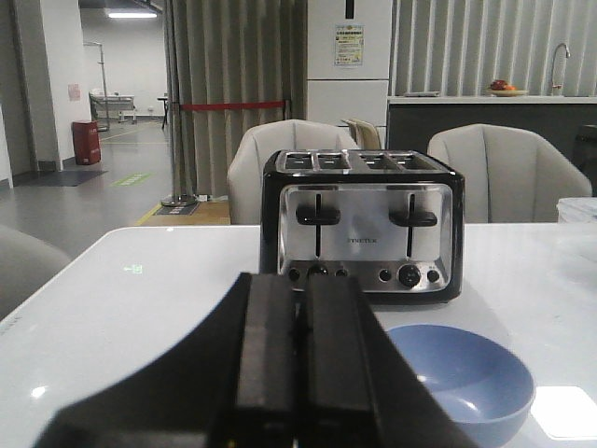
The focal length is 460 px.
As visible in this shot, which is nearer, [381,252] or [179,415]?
[179,415]

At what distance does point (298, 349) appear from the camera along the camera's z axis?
0.292 feet

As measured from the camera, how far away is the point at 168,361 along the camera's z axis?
0.251 feet

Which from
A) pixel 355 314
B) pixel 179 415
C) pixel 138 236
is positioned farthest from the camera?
pixel 138 236

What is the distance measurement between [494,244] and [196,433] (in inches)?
33.34

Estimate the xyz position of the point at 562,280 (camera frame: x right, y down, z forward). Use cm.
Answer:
(38.3, 11.3, 67.2)

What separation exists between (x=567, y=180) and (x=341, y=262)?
1.022m

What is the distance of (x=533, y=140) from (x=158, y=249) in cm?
111.6

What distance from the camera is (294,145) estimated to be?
1449 mm

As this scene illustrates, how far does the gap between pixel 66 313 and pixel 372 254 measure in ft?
1.290

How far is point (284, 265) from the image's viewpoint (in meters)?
0.578

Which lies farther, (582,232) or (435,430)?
(582,232)

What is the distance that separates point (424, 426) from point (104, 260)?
0.766m

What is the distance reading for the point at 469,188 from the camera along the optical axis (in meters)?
1.348

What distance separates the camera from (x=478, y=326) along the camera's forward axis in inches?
21.57

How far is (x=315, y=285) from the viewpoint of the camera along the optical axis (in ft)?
0.355

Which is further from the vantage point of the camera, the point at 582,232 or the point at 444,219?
the point at 582,232

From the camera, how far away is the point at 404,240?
0.569m

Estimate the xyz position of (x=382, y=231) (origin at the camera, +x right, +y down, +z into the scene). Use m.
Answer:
(0.104, 0.034, 0.566)

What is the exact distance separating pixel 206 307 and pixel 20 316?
0.748 ft

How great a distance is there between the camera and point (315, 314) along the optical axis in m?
0.096

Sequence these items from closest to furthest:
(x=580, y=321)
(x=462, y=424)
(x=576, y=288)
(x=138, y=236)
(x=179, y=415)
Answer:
(x=179, y=415) → (x=462, y=424) → (x=580, y=321) → (x=576, y=288) → (x=138, y=236)

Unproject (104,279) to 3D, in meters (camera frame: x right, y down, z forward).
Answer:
(-0.288, 0.113, 0.682)
